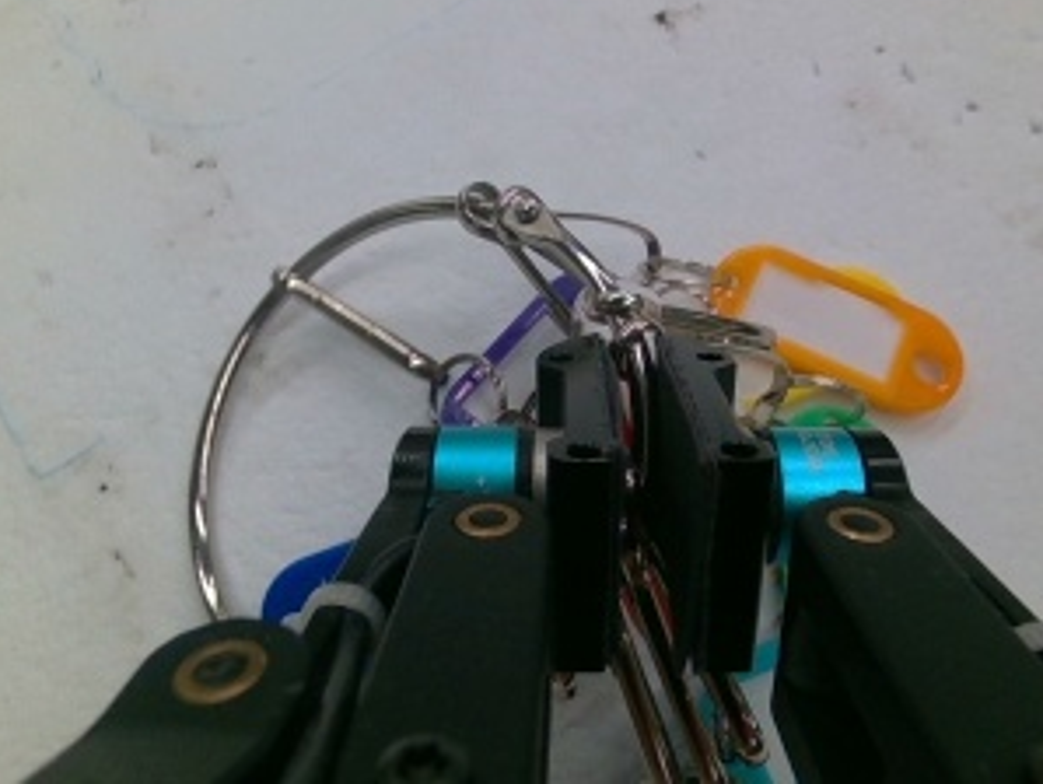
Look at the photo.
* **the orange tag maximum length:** 5.0 centimeters.
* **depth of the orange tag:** 14.6 centimeters.
